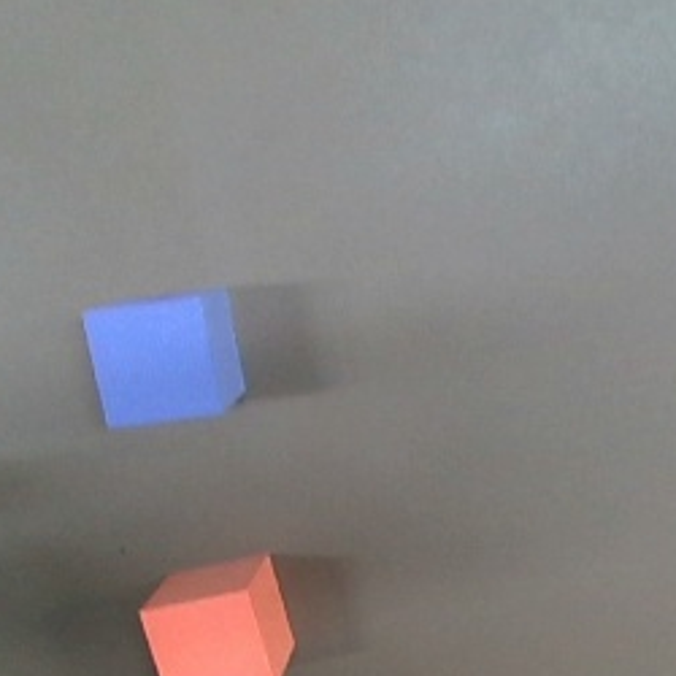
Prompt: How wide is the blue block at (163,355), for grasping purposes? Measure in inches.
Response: 2.8in

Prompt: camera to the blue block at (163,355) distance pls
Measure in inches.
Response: 20.6in

